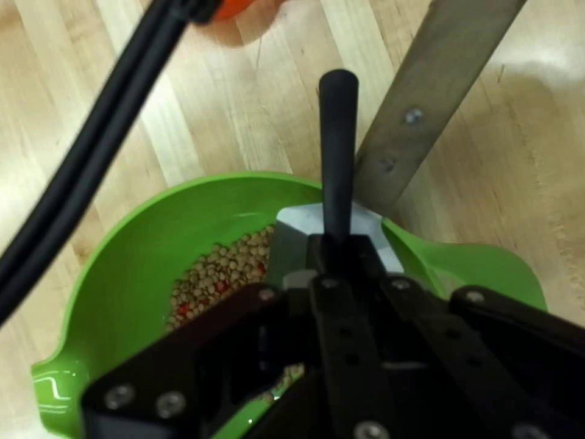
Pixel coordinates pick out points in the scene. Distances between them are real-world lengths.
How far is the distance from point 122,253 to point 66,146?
4.35 inches

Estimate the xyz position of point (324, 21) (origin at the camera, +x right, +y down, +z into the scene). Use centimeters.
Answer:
(1.9, -12.2, 27.6)

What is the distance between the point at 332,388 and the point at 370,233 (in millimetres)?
117

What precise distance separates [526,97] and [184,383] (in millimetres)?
267

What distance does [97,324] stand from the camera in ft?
0.737

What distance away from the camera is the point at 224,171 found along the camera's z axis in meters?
0.285

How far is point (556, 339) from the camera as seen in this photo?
10.8 centimetres

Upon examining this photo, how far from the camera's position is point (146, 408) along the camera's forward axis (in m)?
0.081

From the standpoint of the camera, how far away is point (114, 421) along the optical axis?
0.250 ft

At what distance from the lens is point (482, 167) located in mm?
278

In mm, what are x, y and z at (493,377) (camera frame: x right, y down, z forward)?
(37, 29, 86)

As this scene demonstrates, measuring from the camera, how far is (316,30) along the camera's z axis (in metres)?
0.276

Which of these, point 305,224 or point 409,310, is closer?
point 409,310

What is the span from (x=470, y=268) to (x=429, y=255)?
0.064 feet

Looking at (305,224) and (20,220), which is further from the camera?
(20,220)

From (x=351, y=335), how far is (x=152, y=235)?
0.553 feet

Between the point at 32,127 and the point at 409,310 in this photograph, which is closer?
the point at 409,310

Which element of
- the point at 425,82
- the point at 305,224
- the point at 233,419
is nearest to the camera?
the point at 233,419

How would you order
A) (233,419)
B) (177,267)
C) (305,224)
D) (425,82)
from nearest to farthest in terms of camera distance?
(233,419), (425,82), (305,224), (177,267)

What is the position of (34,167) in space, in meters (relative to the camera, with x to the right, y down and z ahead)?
(-0.175, -0.035, 0.292)

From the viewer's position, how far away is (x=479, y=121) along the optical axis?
0.276 metres

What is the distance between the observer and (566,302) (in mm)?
282

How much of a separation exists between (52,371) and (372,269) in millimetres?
163
